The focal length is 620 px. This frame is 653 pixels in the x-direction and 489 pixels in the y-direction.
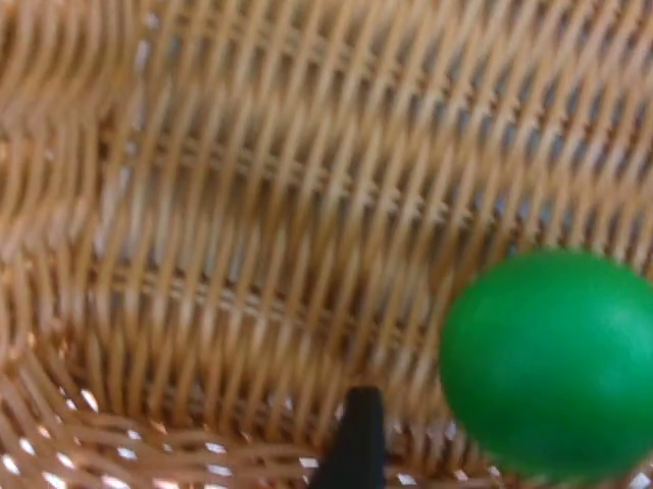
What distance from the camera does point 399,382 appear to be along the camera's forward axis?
0.145 metres

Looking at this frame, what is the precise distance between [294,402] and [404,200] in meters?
0.052

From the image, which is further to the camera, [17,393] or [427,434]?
[427,434]

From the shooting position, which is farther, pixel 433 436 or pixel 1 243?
pixel 433 436

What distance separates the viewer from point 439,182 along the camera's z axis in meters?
0.136

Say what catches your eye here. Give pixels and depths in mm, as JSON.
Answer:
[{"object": "green ball", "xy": [551, 365], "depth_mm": 119}, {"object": "woven floor", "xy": [256, 204], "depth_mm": 134}]

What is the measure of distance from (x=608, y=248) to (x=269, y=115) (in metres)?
0.081

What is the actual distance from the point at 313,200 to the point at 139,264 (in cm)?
4.0

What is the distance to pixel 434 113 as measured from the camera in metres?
0.133

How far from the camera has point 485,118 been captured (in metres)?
0.134

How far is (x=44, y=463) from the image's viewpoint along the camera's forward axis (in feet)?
0.412

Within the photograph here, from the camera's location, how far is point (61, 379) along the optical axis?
13.5 centimetres

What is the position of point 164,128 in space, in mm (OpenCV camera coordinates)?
(-34, -26, 129)

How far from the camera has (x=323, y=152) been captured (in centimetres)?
13.3

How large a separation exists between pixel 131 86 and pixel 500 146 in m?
0.078

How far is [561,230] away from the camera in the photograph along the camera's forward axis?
140mm

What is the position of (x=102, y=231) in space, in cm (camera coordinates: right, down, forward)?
(-4.8, -0.5, 13.2)
